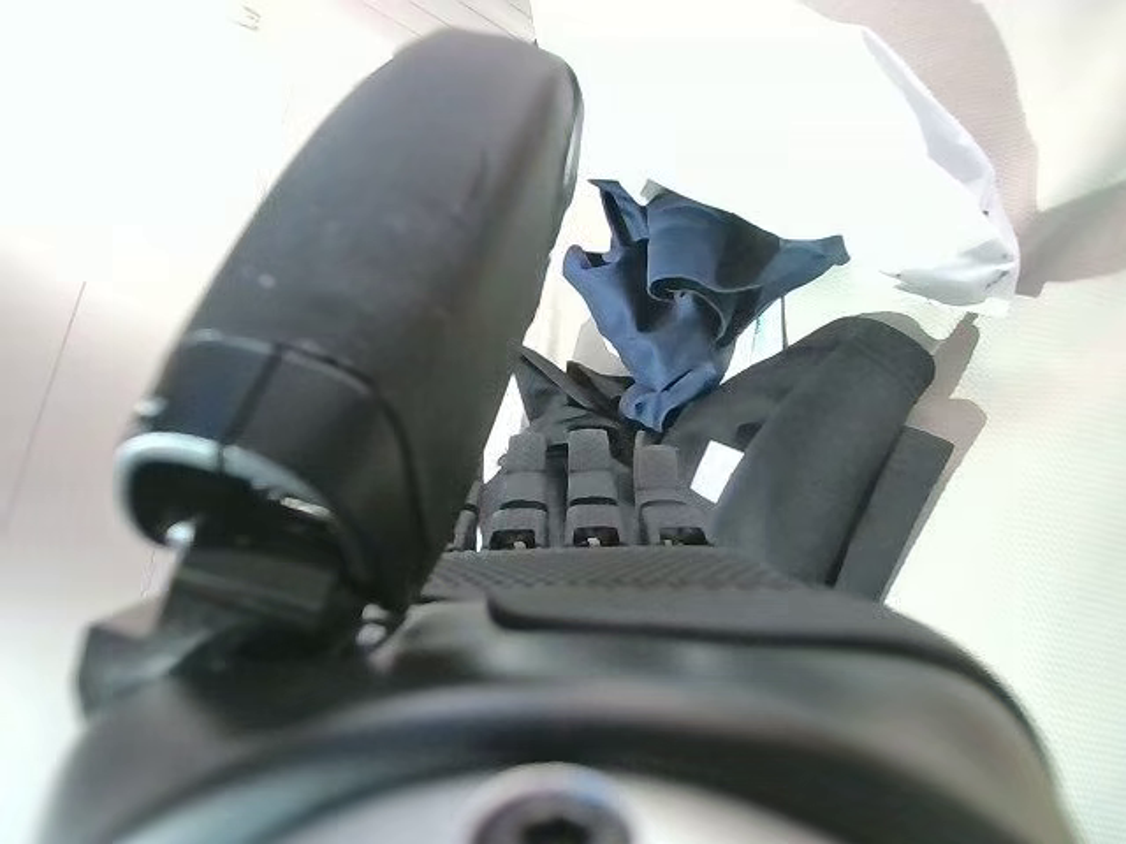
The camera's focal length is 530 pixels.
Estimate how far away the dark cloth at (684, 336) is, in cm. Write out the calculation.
Physical size ≈ 14.8 cm
Edge pixels: (659, 429), (718, 212)
Size in pixels = √((718 − 659)² + (429 − 212)²) = 225 px
Depth = focal length × physical size ÷ size in pixels = 530 × 14.8 ÷ 225 = 34.9 cm
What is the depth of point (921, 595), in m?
0.254
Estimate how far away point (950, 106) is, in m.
0.313
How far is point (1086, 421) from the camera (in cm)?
24.7
